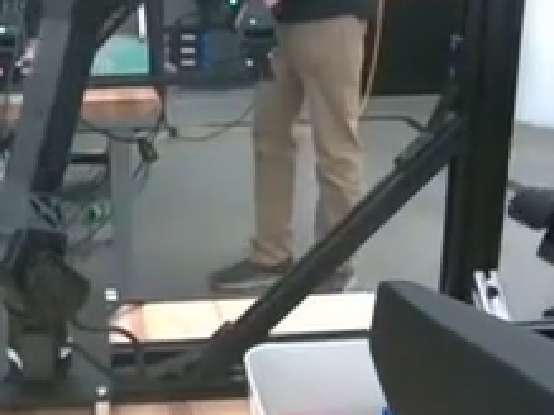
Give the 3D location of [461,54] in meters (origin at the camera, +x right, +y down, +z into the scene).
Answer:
(0.140, -0.121, 0.688)

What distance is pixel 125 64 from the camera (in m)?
2.129

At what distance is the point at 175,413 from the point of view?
2.349 ft

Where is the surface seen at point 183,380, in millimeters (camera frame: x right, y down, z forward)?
(-84, 153, 731)

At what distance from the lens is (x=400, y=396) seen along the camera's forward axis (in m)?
0.106

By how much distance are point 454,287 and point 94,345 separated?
1.061 feet

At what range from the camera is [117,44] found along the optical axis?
7.252ft

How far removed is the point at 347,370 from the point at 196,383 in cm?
14.1

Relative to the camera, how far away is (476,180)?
72.0 cm

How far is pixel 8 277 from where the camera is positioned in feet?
2.093

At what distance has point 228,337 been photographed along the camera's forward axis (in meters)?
0.730

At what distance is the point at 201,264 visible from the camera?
2947 mm

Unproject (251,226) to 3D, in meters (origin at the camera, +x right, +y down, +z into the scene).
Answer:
(-0.113, 0.075, 3.302)

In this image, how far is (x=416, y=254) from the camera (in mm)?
3417
